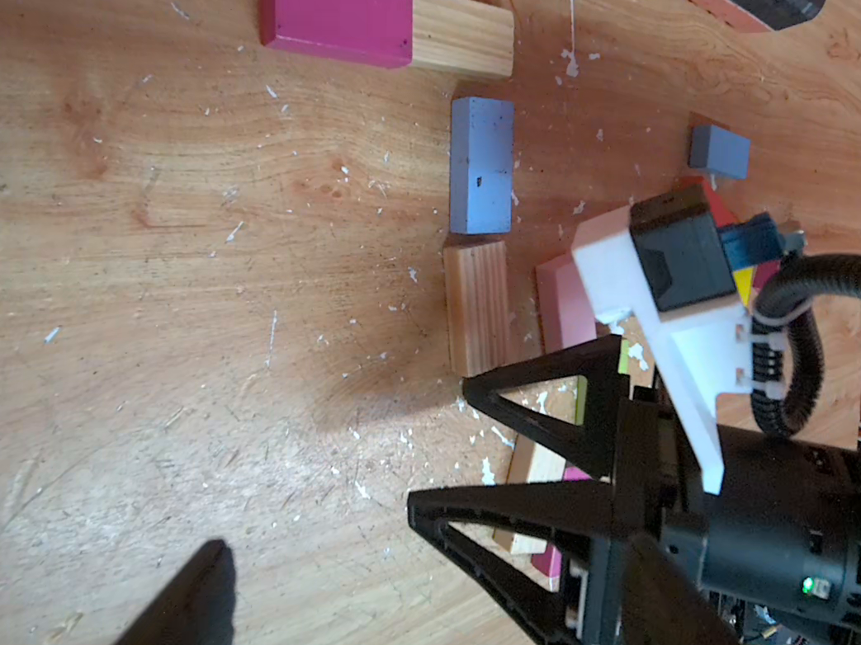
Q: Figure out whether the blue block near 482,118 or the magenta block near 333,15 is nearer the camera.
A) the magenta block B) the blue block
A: A) the magenta block
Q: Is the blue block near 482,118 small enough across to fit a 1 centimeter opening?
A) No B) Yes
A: A) No
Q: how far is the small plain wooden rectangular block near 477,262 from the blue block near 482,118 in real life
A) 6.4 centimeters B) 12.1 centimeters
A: A) 6.4 centimeters
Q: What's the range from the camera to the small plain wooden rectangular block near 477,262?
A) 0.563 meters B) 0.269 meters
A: B) 0.269 meters
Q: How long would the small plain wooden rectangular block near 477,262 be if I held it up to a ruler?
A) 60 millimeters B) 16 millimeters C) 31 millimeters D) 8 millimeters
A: A) 60 millimeters
